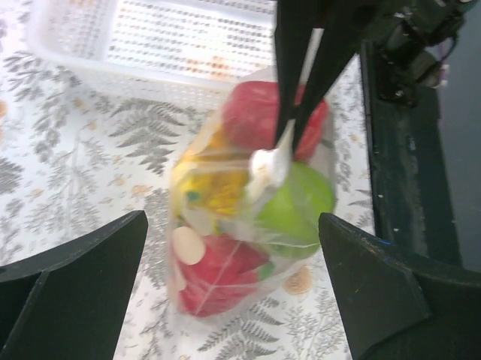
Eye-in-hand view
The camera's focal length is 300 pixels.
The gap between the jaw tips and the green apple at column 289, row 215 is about 6.2 centimeters.
